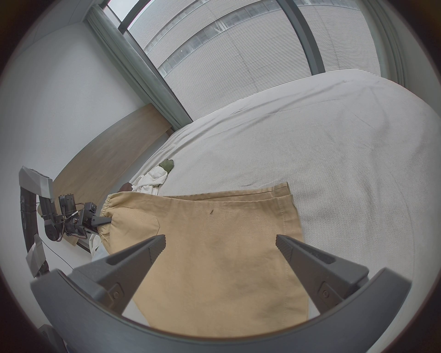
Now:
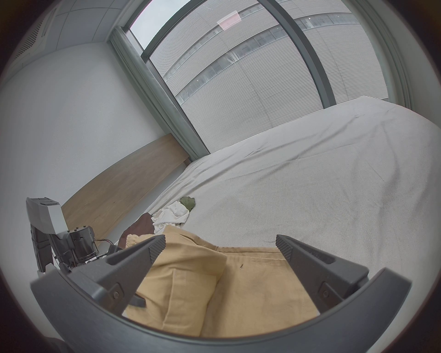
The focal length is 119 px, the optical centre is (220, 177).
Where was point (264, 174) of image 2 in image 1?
[244, 128]
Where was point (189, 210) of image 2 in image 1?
[168, 172]
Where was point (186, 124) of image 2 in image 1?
[167, 92]
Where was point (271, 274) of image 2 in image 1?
[245, 219]
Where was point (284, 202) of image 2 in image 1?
[261, 148]
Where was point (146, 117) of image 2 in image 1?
[125, 89]
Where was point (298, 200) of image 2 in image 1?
[277, 144]
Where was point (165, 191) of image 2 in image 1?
[147, 162]
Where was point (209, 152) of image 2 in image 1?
[192, 120]
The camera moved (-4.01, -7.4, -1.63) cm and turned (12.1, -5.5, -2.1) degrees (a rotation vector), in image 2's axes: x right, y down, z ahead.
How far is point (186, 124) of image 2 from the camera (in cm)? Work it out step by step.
Same point in image 1: (167, 92)
Lens distortion: too large to triangulate
Estimated depth ≈ 125.3 cm
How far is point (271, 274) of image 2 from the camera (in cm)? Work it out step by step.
Same point in image 1: (245, 219)
Lens distortion: too large to triangulate
Estimated depth ≈ 16.5 cm
